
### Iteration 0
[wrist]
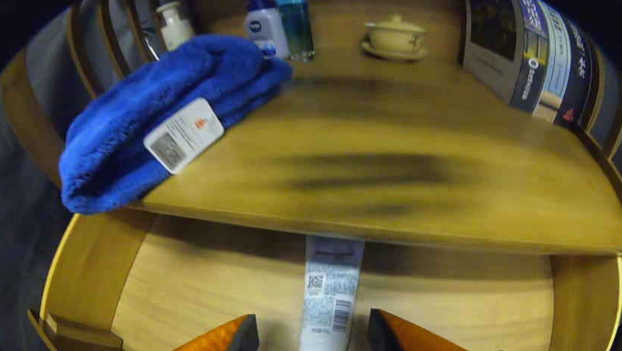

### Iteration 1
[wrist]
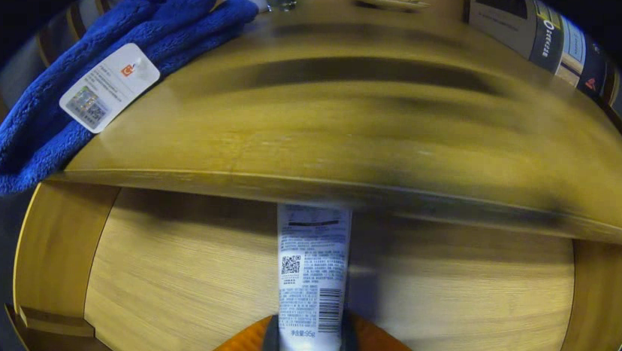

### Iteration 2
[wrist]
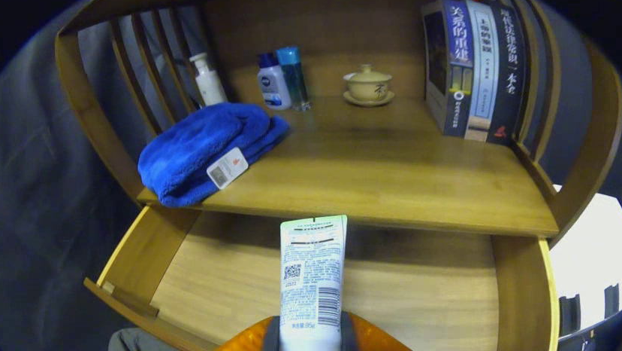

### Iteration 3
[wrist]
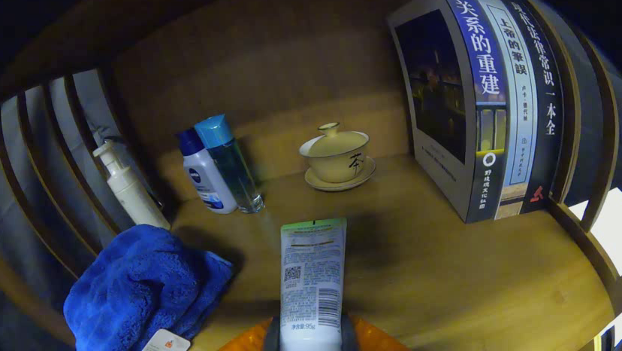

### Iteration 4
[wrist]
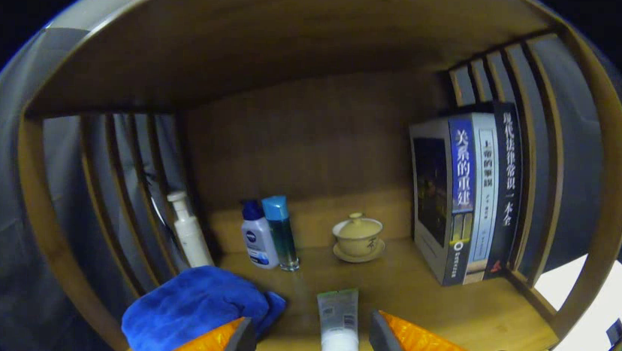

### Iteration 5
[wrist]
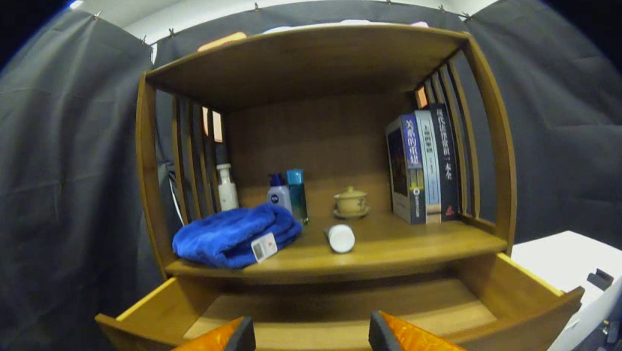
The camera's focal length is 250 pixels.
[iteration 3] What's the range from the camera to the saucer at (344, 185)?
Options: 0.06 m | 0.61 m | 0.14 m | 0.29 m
0.29 m

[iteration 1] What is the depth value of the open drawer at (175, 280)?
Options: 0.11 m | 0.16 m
0.16 m

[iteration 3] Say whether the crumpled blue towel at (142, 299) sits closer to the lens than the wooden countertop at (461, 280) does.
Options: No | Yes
Yes

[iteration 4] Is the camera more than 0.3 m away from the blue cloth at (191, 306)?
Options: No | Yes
No

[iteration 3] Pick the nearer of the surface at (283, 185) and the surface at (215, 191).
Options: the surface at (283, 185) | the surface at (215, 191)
the surface at (215, 191)

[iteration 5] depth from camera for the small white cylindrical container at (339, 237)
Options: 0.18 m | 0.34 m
0.34 m

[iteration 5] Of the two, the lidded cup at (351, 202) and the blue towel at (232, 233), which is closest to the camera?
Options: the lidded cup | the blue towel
the blue towel

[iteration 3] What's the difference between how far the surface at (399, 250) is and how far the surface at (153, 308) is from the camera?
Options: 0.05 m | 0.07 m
0.07 m

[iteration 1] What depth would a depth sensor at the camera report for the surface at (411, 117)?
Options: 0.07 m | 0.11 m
0.07 m

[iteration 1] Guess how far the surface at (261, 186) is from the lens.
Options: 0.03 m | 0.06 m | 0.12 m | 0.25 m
0.06 m

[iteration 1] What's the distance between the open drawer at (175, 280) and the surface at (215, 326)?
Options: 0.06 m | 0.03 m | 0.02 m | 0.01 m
0.06 m

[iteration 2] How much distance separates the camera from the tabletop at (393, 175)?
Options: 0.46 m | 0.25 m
0.25 m

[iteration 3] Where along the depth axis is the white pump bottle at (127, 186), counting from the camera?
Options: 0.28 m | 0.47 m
0.28 m

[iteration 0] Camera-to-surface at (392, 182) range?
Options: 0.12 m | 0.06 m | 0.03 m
0.12 m

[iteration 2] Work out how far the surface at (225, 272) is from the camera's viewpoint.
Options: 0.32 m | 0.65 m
0.32 m

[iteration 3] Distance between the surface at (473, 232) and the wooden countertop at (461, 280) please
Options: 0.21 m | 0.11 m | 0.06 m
0.06 m

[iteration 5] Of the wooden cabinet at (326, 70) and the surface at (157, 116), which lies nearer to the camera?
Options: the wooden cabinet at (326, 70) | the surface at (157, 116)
the wooden cabinet at (326, 70)

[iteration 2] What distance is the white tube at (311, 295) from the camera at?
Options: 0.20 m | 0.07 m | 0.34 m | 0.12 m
0.12 m

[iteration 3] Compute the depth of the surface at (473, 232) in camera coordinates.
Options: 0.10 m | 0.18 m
0.18 m

